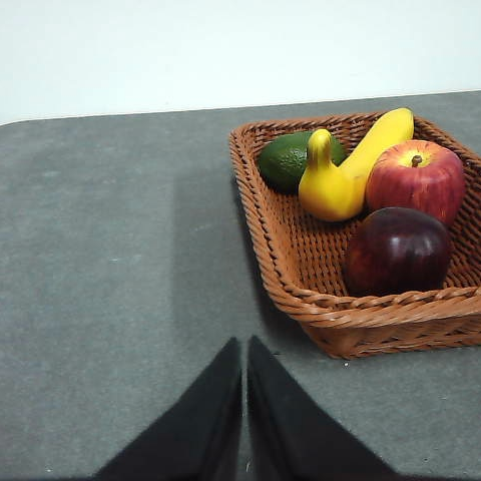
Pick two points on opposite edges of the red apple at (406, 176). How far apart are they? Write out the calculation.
Actual size ≈ 6.6 cm
Edges: (372, 170), (465, 188)
Size in the image = √((465 − 372)² + (188 − 170)²) = 95 px
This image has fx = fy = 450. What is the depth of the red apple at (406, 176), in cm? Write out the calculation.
Distance = focal length × actual size / size in the image = 450 × 6.6 / 95 = 31.3 cm
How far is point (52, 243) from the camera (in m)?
0.40
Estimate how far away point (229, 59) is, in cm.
67.2
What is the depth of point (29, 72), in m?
0.65
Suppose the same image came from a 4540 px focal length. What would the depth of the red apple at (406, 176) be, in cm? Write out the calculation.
Distance = focal length × actual size / size in the image = 4540 × 6.6 / 95 = 315.4 cm
